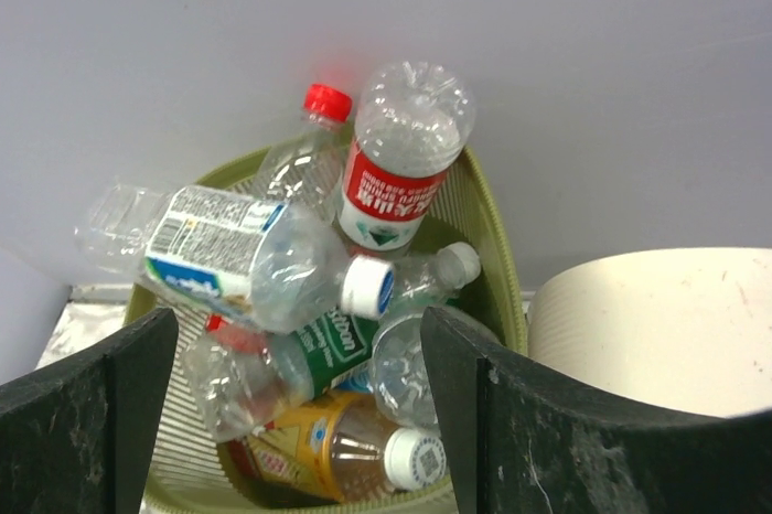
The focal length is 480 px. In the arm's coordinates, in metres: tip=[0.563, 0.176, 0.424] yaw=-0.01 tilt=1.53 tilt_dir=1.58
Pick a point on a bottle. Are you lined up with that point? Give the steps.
Bottle: pixel (244, 253)
Where the gripper would land if lowered vertically: (389, 423)
Offset right in the picture: about -0.051 m
Offset up in the picture: about 0.071 m
Picture right, in the arm's axes = (cos(yaw), sin(yaw)) = (cos(-0.01), sin(-0.01)) = (1.000, -0.010)
Picture up, in the arm's axes = (-sin(yaw), cos(yaw)) = (0.010, 1.000)
Move = offset right * picture right + offset up * picture up = -0.051 * (1.000, -0.010) + 0.071 * (0.010, 1.000) = (-0.050, 0.072) m
New position = tip + move = (0.563, 0.176) + (-0.050, 0.072) = (0.513, 0.248) m
Distance to move = sqrt((-0.050)^2 + 0.072^2) = 0.088 m
Lined up (within 0.02 m)? 0.088 >= 0.02, so no
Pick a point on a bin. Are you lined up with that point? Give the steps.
Bin: pixel (199, 477)
Where the gripper would land if lowered vertically: (389, 423)
Offset right in the picture: about -0.138 m
Offset up in the picture: about -0.004 m
Picture right, in the arm's axes = (cos(yaw), sin(yaw)) = (cos(-0.01), sin(-0.01)) = (1.000, -0.010)
Picture up, in the arm's axes = (-sin(yaw), cos(yaw)) = (0.010, 1.000)
Move = offset right * picture right + offset up * picture up = -0.138 * (1.000, -0.010) + (-0.004) * (0.010, 1.000) = (-0.138, -0.003) m
New position = tip + move = (0.563, 0.176) + (-0.138, -0.003) = (0.425, 0.173) m
Distance to move = sqrt((-0.138)^2 + (-0.003)^2) = 0.138 m
Lined up (within 0.02 m)? 0.138 >= 0.02, so no
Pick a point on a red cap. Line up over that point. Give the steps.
Red cap: pixel (329, 102)
Where the gripper would land if lowered vertically: (389, 423)
Offset right in the picture: about -0.007 m
Offset up in the picture: about 0.192 m
Picture right, in the arm's axes = (cos(yaw), sin(yaw)) = (cos(-0.01), sin(-0.01)) = (1.000, -0.010)
Picture up, in the arm's axes = (-sin(yaw), cos(yaw)) = (0.010, 1.000)
Move = offset right * picture right + offset up * picture up = -0.007 * (1.000, -0.010) + 0.192 * (0.010, 1.000) = (-0.005, 0.192) m
New position = tip + move = (0.563, 0.176) + (-0.005, 0.192) = (0.558, 0.368) m
Distance to move = sqrt((-0.005)^2 + 0.192^2) = 0.192 m
Lined up before moving (within 0.02 m)? 0.192 >= 0.02, so no
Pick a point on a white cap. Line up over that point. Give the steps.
White cap: pixel (367, 278)
Where the gripper would land if lowered vertically: (389, 423)
Offset right in the picture: about 0.005 m, ignoring height (the point only appears left of the landing spot because of the viewpoint)
Offset up in the picture: about 0.060 m
Picture right, in the arm's axes = (cos(yaw), sin(yaw)) = (cos(-0.01), sin(-0.01)) = (1.000, -0.010)
Picture up, in the arm's axes = (-sin(yaw), cos(yaw)) = (0.010, 1.000)
Move = offset right * picture right + offset up * picture up = 0.005 * (1.000, -0.010) + 0.060 * (0.010, 1.000) = (0.006, 0.060) m
New position = tip + move = (0.563, 0.176) + (0.006, 0.060) = (0.569, 0.236) m
Distance to move = sqrt(0.006^2 + 0.060^2) = 0.060 m
Lined up before moving (within 0.02 m)? 0.060 >= 0.02, so no
